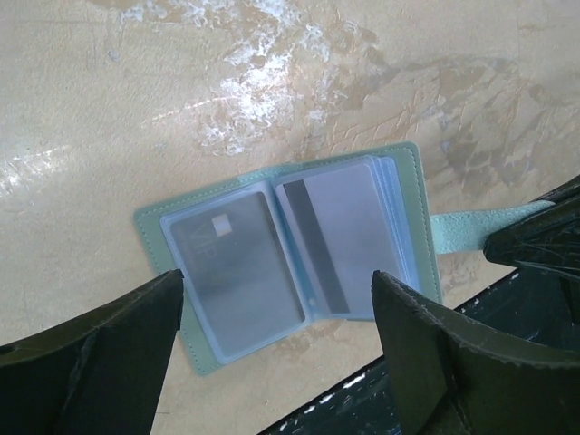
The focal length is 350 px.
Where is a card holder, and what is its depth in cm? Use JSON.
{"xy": [278, 246], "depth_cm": 20.8}
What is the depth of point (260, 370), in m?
0.224
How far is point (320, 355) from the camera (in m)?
0.238
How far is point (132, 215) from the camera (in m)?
0.183
